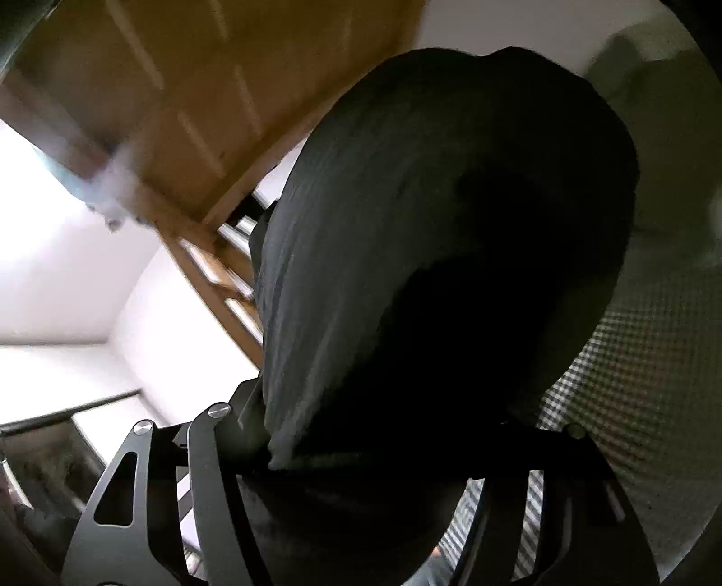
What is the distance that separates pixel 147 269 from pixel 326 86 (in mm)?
2654

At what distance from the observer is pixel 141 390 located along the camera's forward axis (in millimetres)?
2222

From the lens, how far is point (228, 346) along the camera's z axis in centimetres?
231.3

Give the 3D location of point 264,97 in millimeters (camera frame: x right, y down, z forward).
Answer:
(-271, -546, 614)

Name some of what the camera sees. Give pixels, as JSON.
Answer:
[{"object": "checked cloth", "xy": [632, 383]}, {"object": "black garment", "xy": [441, 234]}]

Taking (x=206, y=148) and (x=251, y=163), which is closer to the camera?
(x=206, y=148)

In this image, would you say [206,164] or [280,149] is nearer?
[206,164]

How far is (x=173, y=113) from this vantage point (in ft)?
1.326

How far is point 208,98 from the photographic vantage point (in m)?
0.457

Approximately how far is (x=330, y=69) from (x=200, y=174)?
563 mm

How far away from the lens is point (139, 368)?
2242 mm

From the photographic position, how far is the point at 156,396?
87.90 inches

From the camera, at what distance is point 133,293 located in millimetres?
2282

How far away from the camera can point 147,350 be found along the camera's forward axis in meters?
2.264

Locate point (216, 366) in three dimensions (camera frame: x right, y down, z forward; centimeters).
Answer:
(-134.6, 71.1, 229.7)

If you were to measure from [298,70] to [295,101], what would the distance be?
0.424 ft

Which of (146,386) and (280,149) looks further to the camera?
(146,386)

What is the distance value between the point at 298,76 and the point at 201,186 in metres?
0.443
